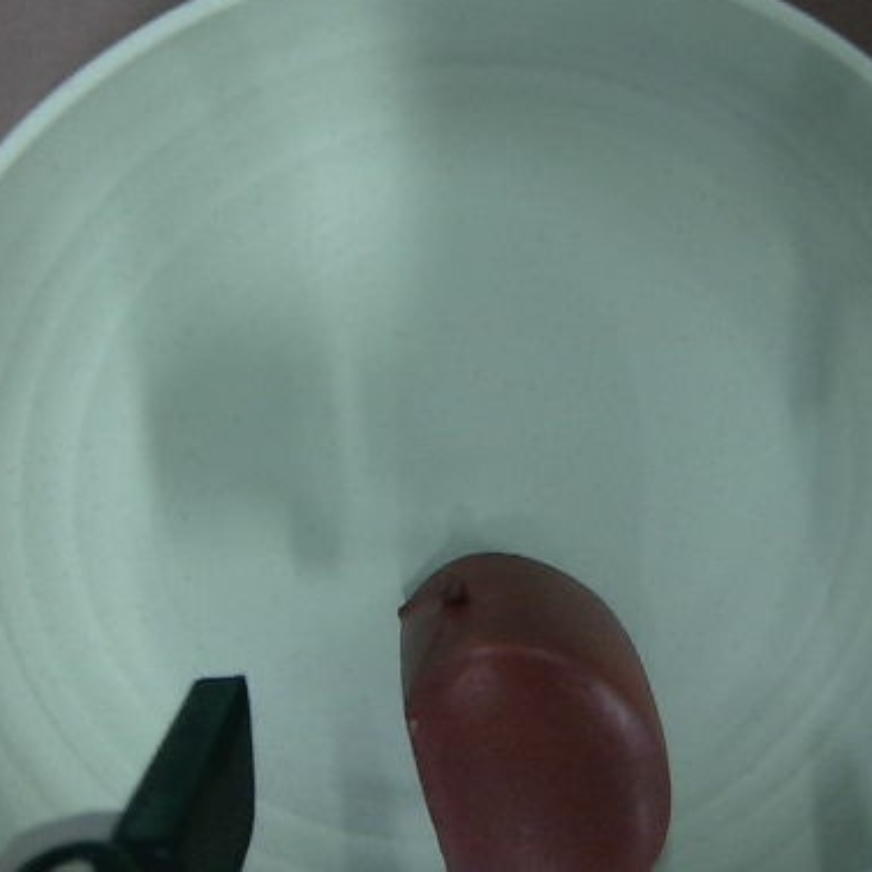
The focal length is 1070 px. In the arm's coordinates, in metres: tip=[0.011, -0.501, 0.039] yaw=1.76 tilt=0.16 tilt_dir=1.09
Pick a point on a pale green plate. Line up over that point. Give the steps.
Pale green plate: at (431, 248)
Where the gripper would land: (553, 688)
Offset right in the image ≈ -0.014 m
Offset up in the image ≈ 0.065 m
Image right, in the arm's axes = (cos(yaw), sin(yaw)) = (cos(1.76), sin(1.76)) = (-0.188, 0.982)
Image up, in the arm's axes = (-sin(yaw), cos(yaw)) = (-0.982, -0.188)
Move = offset right × image right + offset up × image up = -0.014 × (-0.188, 0.982) + 0.065 × (-0.982, -0.188) = (-0.061, -0.026) m
New position = tip + move = (0.011, -0.501) + (-0.061, -0.026) = (-0.050, -0.527) m
Distance to move = √((-0.061)² + (-0.026)²) = 0.066 m
Lined up before the move (within 0.02 m)? 0.066 ≥ 0.02, so no
